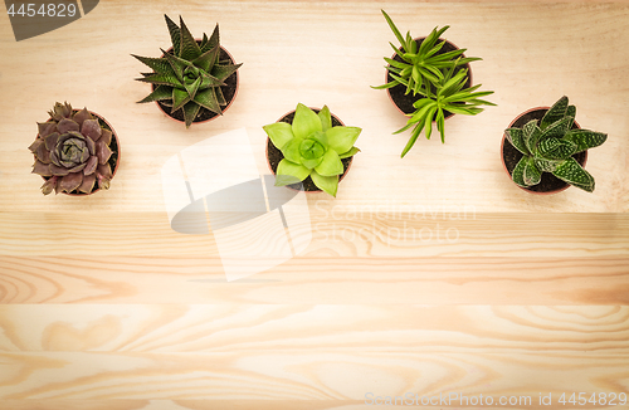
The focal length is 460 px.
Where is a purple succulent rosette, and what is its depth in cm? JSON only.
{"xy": [72, 151], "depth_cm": 29.7}
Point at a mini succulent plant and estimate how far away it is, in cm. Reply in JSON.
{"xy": [432, 82], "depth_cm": 31.0}
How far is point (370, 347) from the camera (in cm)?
33.4
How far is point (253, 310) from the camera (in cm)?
33.2
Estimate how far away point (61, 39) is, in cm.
32.9
